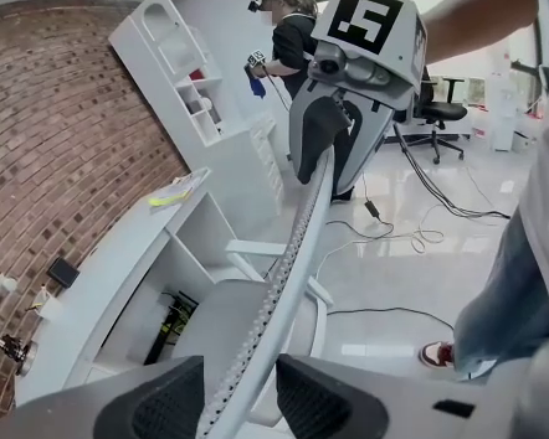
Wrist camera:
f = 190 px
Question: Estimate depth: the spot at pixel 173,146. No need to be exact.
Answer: Around 142 centimetres.

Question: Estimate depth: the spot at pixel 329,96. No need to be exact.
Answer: Around 19 centimetres.

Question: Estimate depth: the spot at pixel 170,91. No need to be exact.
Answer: Around 110 centimetres.

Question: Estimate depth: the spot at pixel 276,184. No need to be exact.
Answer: Around 169 centimetres.

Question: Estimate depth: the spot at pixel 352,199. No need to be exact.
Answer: Around 155 centimetres.

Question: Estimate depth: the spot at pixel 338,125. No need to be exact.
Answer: Around 24 centimetres.

